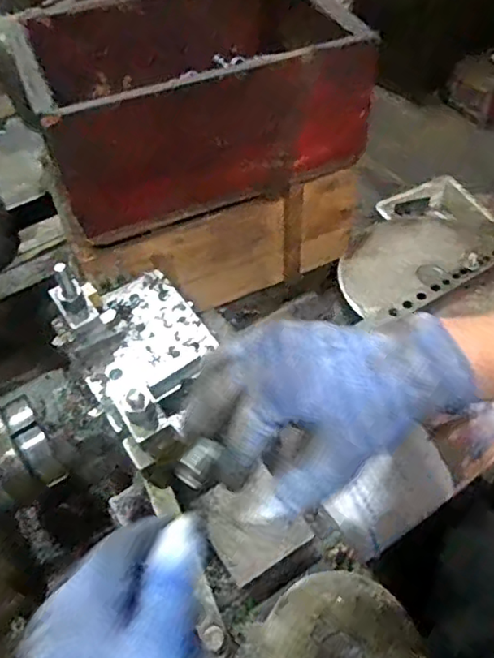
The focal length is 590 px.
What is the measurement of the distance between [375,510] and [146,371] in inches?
10.97

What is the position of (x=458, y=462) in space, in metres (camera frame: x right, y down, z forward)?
(0.223, 0.141, 0.629)

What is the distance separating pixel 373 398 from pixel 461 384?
47 mm

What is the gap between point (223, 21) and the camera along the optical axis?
0.728 m

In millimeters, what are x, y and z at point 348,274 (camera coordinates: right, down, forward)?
(106, -57, 615)

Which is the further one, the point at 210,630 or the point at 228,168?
the point at 228,168

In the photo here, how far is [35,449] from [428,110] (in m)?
2.358

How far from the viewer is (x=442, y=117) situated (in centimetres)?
238.6

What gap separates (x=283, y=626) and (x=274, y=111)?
19.33 inches

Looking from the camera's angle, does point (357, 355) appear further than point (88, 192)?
No

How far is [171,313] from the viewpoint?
53.2 cm

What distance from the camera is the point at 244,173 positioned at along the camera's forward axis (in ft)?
2.155

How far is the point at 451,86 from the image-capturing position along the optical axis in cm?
233.2

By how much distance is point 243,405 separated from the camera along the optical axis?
0.962ft

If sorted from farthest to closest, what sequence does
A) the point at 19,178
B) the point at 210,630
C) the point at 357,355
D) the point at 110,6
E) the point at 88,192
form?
the point at 19,178 > the point at 110,6 > the point at 88,192 > the point at 210,630 > the point at 357,355

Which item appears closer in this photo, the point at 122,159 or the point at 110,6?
the point at 122,159

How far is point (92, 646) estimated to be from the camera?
0.770 ft

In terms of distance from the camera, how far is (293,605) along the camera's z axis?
0.403 metres

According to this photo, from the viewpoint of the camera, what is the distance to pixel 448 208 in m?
0.884

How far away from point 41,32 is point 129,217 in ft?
0.831

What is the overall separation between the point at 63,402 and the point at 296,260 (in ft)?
1.245

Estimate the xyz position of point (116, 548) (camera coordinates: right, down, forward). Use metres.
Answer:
(-0.063, 0.106, 0.284)

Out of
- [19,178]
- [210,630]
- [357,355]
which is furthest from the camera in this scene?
[19,178]
